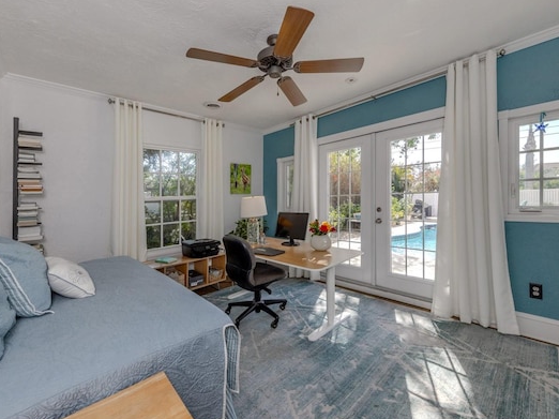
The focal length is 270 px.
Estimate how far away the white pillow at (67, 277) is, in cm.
150.1
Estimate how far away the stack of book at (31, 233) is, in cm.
262.7
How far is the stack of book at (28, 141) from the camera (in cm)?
261.3
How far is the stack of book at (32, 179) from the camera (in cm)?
262.1
